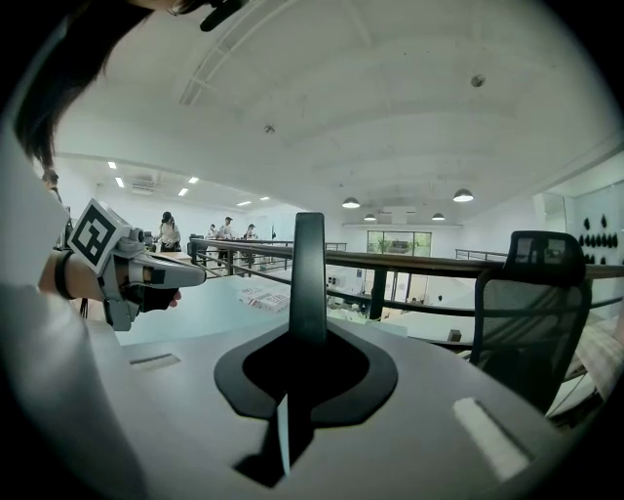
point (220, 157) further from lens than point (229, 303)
yes
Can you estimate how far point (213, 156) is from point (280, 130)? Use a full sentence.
The estimated distance from point (213, 156) to point (280, 130) is 1.4 metres.
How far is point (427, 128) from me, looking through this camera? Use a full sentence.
Point (427, 128) sits 2.2 metres from the camera.
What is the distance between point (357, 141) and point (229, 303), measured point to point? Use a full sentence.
The segment joining point (357, 141) and point (229, 303) has a length of 4.0 metres.
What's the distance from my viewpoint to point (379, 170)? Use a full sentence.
From the lens, point (379, 170) is about 4.0 metres away.
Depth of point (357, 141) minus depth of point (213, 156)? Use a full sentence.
The additional distance from the camera to point (357, 141), beyond point (213, 156), is 0.9 metres.
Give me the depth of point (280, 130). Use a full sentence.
Point (280, 130) sits 2.5 metres from the camera.
